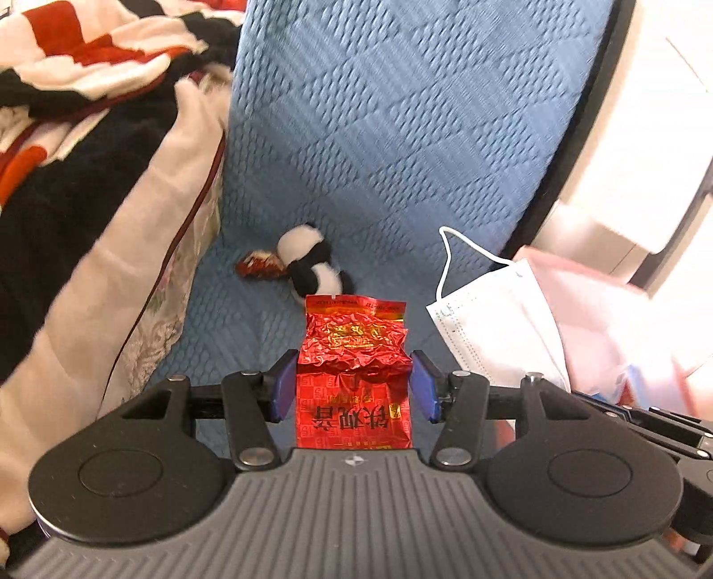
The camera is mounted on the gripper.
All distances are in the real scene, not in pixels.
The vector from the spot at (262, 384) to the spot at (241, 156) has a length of 30.4 centimeters.
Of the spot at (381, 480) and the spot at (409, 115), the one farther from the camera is the spot at (409, 115).
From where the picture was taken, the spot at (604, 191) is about 34.0 centimeters away.
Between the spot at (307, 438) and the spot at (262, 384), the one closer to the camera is the spot at (262, 384).
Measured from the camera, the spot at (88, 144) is 20.0 centimeters away.
